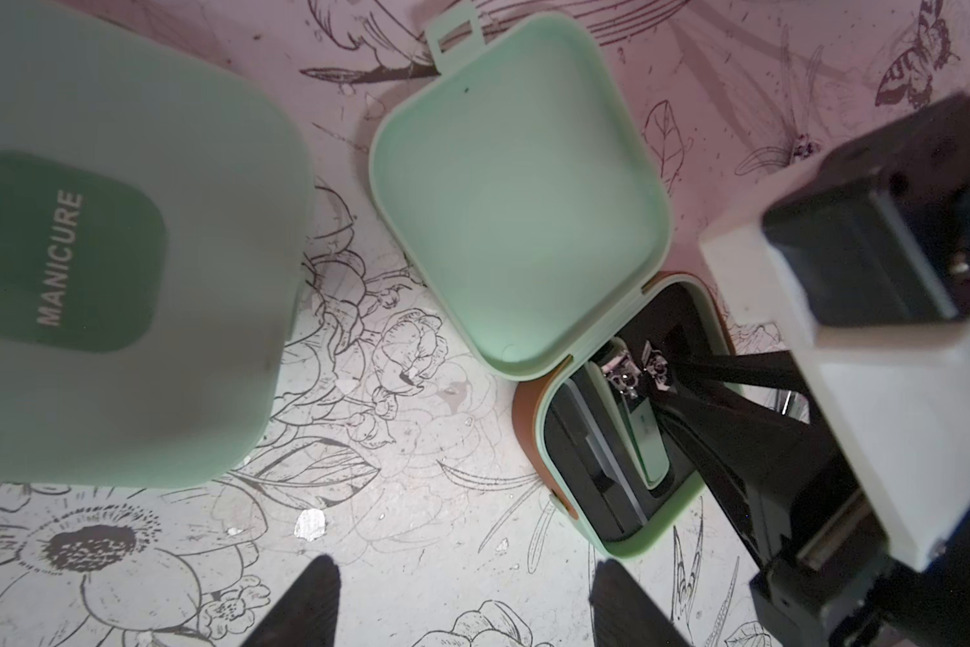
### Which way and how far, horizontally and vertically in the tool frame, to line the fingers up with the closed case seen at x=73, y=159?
0.092 metres to the left, 0.077 metres up

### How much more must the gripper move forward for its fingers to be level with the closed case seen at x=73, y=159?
0.046 metres

